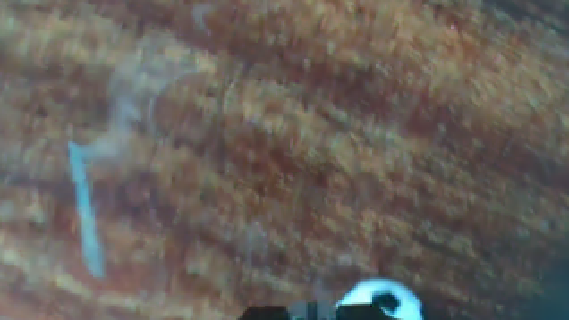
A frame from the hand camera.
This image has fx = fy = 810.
Query: Is the spot at pixel (63,285) nearer than 5 inches to the camera or not?
Result: no
Query: What's the depth to the spot at pixel (548,9)? [inches]
Result: around 12 inches
Query: Find the real distance, not the image one, between the spot at pixel (390,294) and the spot at pixel (92,185). [inches]
Result: around 4 inches
